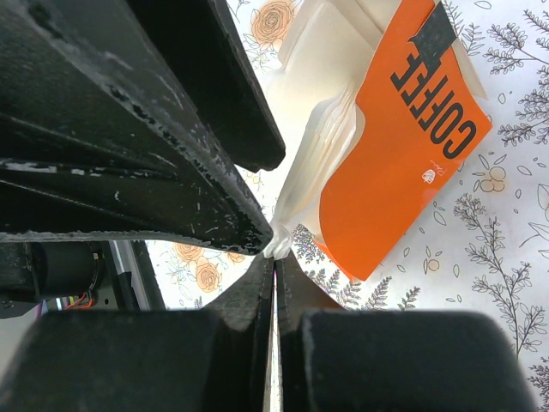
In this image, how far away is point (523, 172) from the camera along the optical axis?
0.689ft

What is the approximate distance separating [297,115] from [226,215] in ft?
0.407

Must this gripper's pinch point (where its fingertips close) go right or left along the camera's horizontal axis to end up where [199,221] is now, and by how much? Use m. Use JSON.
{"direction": "left", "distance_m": 0.018}

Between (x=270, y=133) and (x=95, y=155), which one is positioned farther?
(x=270, y=133)

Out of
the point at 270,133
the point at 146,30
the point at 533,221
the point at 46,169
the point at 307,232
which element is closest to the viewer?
the point at 46,169

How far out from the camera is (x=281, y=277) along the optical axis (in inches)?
4.01

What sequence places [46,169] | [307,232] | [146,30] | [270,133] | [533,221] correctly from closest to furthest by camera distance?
[46,169] → [146,30] → [270,133] → [533,221] → [307,232]

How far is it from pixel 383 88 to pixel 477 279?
0.471 ft

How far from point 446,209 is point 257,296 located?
187mm

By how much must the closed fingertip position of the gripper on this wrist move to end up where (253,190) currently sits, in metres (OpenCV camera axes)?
(-0.020, -0.037, 0.151)

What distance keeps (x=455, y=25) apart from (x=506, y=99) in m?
0.066

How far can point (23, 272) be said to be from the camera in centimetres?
28.9

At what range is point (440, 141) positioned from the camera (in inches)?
7.59

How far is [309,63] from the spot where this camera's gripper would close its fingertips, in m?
0.104

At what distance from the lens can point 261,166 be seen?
0.395ft

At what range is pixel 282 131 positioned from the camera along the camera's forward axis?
0.644 feet

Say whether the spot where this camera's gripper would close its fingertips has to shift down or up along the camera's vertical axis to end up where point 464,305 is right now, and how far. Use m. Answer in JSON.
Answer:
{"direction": "down", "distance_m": 0.043}

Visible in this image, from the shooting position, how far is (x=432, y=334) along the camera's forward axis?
0.032 meters

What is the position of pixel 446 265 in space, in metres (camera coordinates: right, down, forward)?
(0.114, 0.038, 0.225)

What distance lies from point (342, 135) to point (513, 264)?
153 mm

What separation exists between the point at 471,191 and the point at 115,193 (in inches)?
8.71

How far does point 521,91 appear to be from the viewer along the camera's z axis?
21.5cm

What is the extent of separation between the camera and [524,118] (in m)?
0.213

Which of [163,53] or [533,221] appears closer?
[163,53]

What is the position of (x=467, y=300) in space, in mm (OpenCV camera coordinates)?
(124, 59, 217)

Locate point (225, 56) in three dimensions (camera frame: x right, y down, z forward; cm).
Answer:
(-1.4, -4.2, 9.1)
